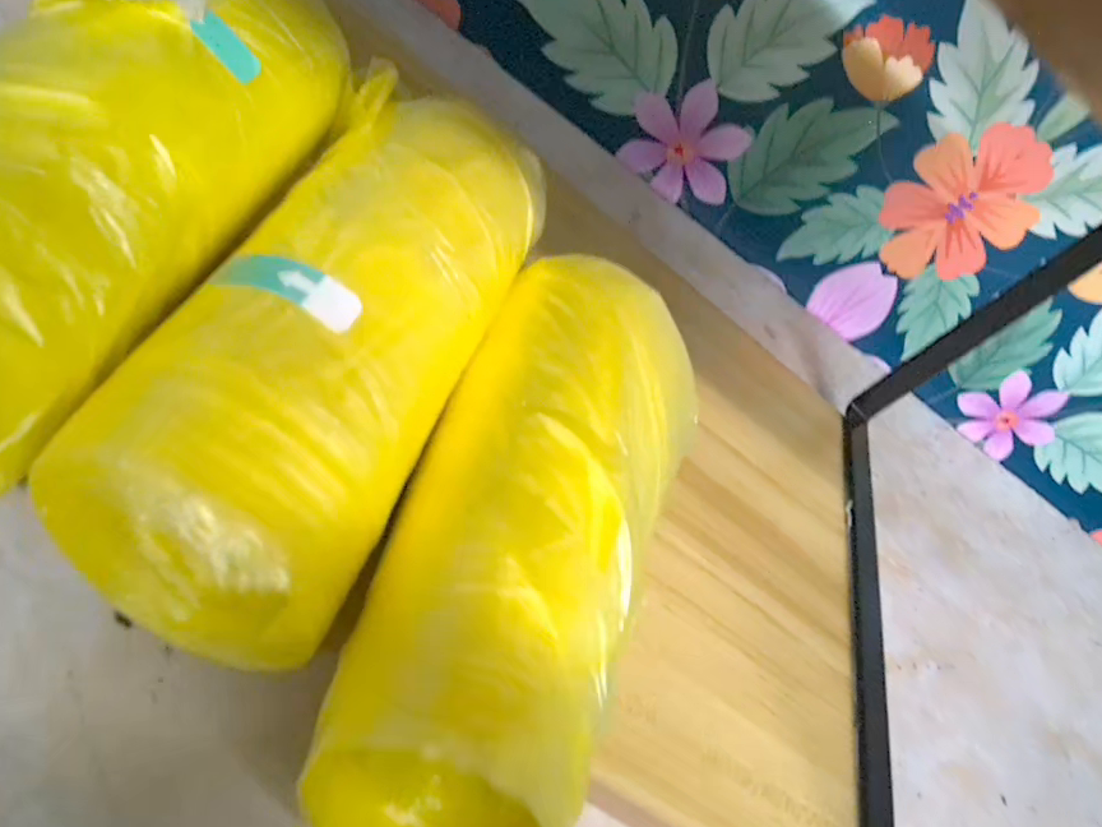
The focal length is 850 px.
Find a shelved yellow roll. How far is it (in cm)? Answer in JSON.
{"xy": [470, 689], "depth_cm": 13.6}
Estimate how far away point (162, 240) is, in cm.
15.8
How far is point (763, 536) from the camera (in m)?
0.289
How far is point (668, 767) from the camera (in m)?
0.217
